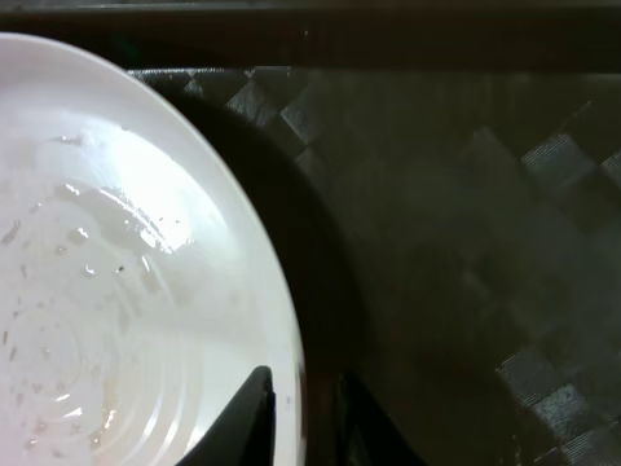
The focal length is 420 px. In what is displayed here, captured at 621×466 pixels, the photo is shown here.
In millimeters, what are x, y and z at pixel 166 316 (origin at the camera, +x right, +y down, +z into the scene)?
(-42, 25, 123)

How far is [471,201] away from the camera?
10.6cm

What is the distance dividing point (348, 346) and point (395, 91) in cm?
6.9

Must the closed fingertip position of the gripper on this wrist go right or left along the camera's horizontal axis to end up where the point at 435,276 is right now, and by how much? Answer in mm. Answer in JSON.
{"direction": "right", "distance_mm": 34}

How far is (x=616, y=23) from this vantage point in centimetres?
9.4

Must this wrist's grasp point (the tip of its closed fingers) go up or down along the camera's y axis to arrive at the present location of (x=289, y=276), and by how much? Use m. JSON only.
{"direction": "up", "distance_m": 0.022}

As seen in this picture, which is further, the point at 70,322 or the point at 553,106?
the point at 70,322

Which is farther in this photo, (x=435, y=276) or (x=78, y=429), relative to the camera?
(x=78, y=429)

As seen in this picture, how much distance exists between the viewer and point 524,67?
10.1 centimetres

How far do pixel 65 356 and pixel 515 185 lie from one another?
0.463ft

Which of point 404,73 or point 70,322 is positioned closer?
point 404,73

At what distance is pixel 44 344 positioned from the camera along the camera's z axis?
133 mm

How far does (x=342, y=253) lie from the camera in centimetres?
11.4

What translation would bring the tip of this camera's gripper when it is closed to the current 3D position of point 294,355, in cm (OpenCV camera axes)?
(-0.3, -0.1, 2.0)

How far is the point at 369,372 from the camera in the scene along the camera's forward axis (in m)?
0.114

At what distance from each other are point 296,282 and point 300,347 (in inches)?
0.70

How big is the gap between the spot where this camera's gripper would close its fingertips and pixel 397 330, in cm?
3.1

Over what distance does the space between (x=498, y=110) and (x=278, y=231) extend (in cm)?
6.4

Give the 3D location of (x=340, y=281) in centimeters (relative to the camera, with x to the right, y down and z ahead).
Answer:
(0.8, 1.3, 11.4)

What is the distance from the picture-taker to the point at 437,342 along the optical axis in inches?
4.32

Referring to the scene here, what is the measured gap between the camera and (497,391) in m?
0.107

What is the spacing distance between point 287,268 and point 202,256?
0.081ft

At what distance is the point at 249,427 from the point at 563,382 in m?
0.082

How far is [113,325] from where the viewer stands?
0.127 metres

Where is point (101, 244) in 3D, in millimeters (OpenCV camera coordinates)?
(-63, 3, 124)
